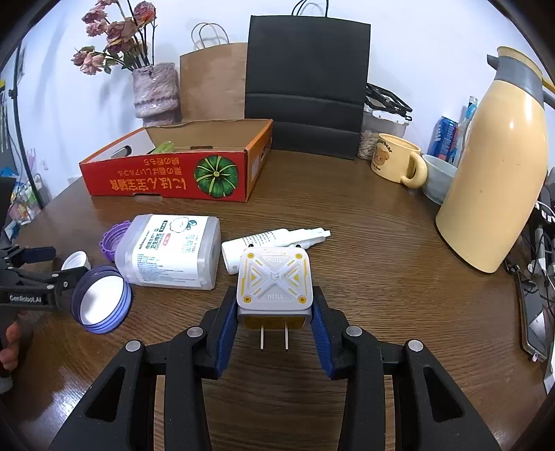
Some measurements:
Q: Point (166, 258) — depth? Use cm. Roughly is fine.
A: 14 cm
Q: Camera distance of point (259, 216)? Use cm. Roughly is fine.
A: 25 cm
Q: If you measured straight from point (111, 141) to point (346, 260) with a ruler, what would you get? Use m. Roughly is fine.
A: 0.91 m
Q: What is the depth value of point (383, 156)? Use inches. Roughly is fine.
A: 13 in
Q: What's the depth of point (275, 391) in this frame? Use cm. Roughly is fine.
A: 11 cm
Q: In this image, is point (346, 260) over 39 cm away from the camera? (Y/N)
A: N
